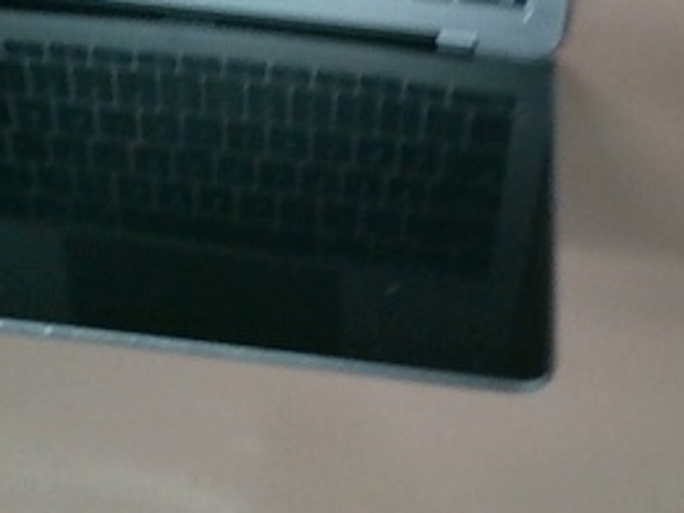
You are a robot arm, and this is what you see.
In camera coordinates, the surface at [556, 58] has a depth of 40.7 cm.
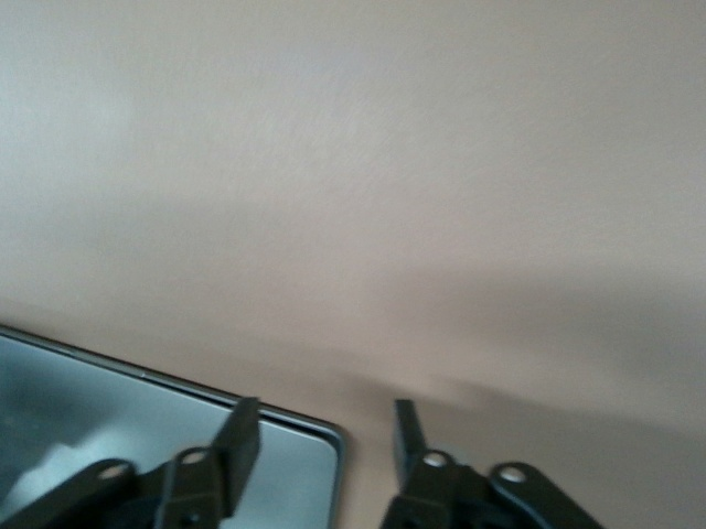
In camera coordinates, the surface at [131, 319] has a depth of 25.3 cm.
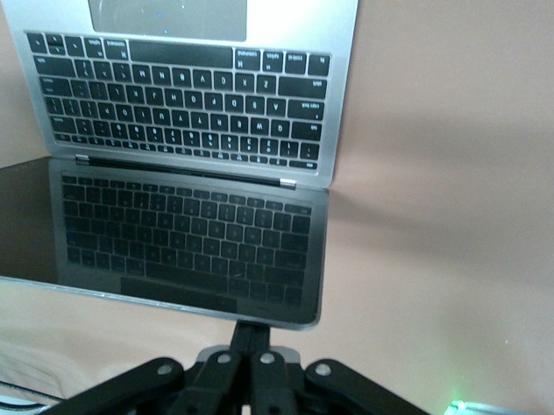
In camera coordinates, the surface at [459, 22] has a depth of 25.2 cm.
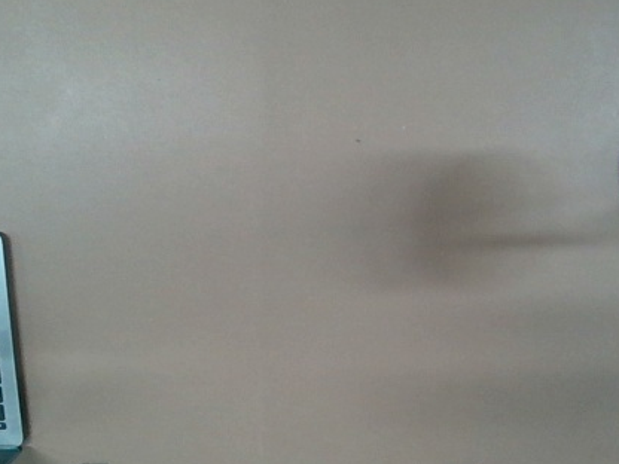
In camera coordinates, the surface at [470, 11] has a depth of 50.9 cm.
